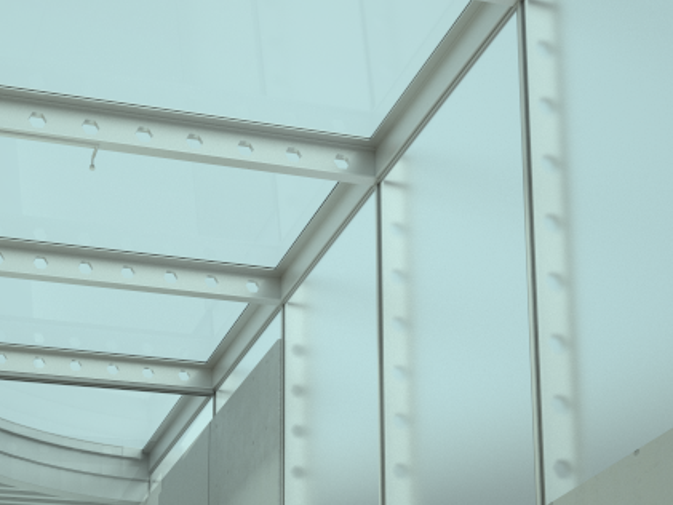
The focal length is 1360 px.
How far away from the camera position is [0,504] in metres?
10.3

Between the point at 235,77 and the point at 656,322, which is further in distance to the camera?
the point at 235,77

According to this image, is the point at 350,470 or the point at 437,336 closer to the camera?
the point at 437,336

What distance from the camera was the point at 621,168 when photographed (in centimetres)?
596

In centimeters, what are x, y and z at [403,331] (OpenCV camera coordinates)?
(37, 44, 780)

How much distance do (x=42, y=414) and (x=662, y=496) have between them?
6701 millimetres

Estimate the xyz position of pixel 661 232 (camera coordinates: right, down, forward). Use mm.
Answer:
(1239, -52, 5566)

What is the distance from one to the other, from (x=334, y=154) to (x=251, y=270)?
65.5 inches

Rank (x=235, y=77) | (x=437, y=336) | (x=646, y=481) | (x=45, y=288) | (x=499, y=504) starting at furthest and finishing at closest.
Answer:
1. (x=45, y=288)
2. (x=235, y=77)
3. (x=437, y=336)
4. (x=499, y=504)
5. (x=646, y=481)

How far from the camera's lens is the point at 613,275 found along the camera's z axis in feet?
19.1

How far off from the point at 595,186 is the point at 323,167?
265 centimetres

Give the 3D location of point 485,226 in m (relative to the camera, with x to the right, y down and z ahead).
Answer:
(0.72, -0.11, 7.07)

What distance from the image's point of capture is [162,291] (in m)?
9.72

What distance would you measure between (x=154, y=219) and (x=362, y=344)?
1.78m

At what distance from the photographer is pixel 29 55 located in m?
7.63

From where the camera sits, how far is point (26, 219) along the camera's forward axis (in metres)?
9.15

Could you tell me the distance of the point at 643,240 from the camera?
5672mm

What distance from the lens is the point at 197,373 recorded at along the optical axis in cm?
1142

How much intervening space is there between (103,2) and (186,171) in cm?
165

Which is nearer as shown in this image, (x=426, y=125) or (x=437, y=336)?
(x=437, y=336)

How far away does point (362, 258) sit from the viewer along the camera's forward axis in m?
8.64

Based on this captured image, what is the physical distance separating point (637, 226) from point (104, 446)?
6.12 m

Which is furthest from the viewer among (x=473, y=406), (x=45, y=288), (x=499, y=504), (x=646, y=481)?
(x=45, y=288)
